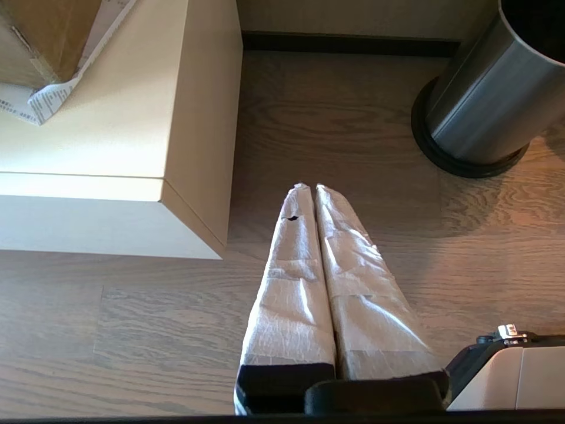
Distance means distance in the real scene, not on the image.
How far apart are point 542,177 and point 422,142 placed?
0.240 m

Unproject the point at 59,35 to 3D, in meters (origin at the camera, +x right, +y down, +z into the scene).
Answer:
(-0.167, -0.133, 0.284)

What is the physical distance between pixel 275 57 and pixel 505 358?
2.286 ft

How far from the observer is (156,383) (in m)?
0.626

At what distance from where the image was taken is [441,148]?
73.4 centimetres

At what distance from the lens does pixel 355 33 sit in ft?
2.520

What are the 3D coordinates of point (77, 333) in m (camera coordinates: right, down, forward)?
(-0.356, 0.212, 0.653)

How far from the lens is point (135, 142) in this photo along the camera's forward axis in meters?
0.302

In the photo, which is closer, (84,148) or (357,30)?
(84,148)

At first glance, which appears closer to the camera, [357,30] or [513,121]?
[513,121]

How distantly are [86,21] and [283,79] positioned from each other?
53.7cm

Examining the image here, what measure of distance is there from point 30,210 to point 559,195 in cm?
84.9

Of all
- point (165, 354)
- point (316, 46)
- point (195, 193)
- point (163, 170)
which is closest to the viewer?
point (163, 170)

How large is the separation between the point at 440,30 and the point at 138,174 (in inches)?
27.25

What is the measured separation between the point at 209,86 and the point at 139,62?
0.122 meters

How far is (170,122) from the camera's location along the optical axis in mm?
306

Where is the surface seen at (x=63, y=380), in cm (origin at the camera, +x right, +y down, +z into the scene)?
(-37.1, 28.5, 63.1)

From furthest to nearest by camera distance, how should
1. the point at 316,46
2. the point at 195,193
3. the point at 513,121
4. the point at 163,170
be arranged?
the point at 316,46, the point at 513,121, the point at 195,193, the point at 163,170

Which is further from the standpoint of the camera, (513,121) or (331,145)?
(331,145)

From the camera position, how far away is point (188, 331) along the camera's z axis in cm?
65.3

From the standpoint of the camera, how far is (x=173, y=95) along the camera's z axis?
12.30 inches

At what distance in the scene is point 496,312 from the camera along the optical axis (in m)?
0.671

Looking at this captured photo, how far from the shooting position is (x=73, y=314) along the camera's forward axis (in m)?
0.662
